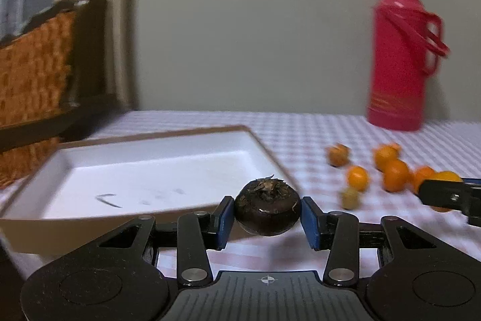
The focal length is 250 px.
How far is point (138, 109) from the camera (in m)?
0.74
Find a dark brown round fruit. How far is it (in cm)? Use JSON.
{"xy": [267, 207], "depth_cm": 13.5}
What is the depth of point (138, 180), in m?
0.31
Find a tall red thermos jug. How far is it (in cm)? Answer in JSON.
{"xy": [399, 61], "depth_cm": 48.1}
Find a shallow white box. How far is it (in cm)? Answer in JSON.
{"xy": [151, 165], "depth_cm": 35.0}
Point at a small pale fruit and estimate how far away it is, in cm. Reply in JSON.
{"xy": [350, 198], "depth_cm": 25.4}
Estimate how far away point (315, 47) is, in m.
0.62
